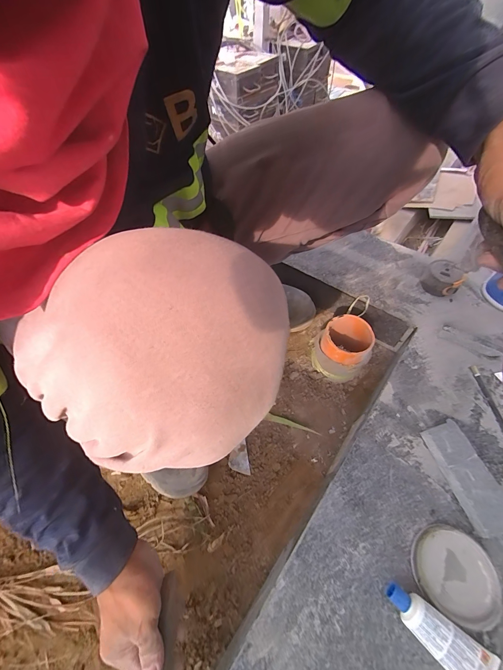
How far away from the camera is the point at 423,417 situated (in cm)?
43.4

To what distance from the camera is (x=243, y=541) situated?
0.436 meters

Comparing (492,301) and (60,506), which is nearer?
(60,506)

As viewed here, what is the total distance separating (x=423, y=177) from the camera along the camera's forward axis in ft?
0.962

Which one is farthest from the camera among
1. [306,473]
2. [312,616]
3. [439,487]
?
[306,473]

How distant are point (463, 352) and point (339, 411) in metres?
0.237

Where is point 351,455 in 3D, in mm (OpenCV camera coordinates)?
(141, 170, 405)

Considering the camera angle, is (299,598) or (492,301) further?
(492,301)

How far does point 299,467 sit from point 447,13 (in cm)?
54.6

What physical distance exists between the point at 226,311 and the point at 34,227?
0.096m

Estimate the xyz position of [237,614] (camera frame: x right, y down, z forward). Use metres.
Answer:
(-0.019, 0.385, 0.396)

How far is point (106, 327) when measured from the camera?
10.8cm

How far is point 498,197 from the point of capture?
0.201 m

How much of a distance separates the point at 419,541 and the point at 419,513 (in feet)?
0.101

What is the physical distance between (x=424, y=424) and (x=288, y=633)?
1.019 ft

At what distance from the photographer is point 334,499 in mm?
376

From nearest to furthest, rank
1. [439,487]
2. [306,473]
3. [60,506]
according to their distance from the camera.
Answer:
[60,506]
[439,487]
[306,473]

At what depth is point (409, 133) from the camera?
0.257m

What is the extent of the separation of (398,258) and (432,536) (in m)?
0.521

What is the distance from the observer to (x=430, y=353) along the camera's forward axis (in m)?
0.499

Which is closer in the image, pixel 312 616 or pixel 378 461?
pixel 312 616

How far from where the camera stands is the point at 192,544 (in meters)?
0.440

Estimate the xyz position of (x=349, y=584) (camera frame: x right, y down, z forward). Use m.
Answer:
(0.112, 0.284, 0.327)
